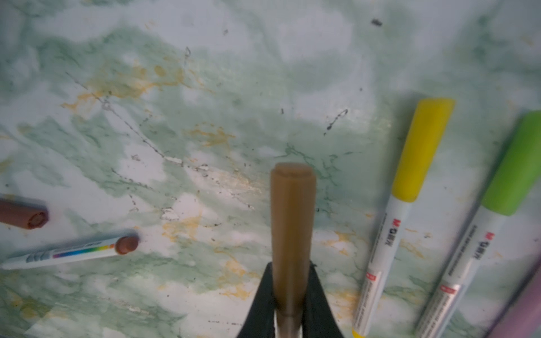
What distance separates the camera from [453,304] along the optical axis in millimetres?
105

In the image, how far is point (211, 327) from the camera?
0.491ft

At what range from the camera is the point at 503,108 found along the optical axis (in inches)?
3.12

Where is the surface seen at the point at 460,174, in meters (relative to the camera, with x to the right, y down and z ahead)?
(0.083, 0.004, 0.090)

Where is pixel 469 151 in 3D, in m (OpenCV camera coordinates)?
(0.084, -0.006, 0.086)

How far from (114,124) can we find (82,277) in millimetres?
131

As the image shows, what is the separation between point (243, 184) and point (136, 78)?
72 millimetres

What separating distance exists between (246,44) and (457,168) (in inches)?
4.37

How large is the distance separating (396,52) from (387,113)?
0.023 m

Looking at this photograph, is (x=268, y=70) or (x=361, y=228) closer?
(x=268, y=70)

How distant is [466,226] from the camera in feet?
0.322

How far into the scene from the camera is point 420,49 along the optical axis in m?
0.076

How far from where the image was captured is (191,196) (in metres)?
0.111

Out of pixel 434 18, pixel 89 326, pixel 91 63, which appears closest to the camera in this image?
pixel 434 18

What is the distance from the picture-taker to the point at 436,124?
71 millimetres

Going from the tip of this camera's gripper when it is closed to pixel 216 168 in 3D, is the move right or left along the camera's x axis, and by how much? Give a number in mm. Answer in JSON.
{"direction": "left", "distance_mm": 37}

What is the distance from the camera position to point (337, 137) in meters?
0.091

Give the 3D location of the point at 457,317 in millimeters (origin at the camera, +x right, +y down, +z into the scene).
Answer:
(109, 92, 120)

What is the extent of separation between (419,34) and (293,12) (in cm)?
5.1

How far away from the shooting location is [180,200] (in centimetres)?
11.3

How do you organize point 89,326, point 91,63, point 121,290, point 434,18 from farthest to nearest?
point 89,326 > point 121,290 > point 91,63 > point 434,18

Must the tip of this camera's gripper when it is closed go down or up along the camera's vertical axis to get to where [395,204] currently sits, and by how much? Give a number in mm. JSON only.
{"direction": "up", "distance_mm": 33}

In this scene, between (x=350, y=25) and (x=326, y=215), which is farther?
(x=326, y=215)

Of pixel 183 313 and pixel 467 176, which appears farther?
pixel 183 313

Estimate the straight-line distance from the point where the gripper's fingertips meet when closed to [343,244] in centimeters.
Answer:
3.9

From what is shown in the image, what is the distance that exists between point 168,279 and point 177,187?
7.5cm

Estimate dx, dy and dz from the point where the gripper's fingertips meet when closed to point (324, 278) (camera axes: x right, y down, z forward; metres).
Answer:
(0.026, 0.018, 0.026)
